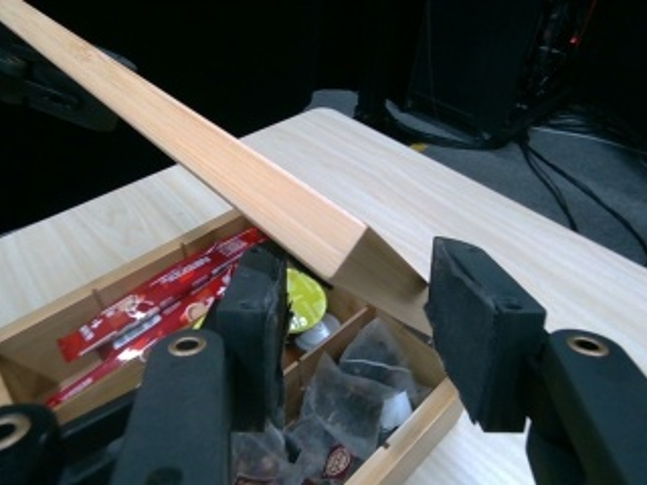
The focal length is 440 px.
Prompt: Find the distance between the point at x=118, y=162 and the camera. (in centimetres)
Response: Approximately 96 cm.

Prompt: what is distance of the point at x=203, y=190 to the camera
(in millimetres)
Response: 515 mm.

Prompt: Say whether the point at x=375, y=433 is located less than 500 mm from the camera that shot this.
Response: Yes.

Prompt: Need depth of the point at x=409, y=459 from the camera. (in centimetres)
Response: The point at x=409, y=459 sits about 25 cm away.

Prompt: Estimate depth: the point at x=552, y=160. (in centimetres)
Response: Around 176 cm.

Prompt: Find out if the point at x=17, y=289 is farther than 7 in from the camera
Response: Yes.

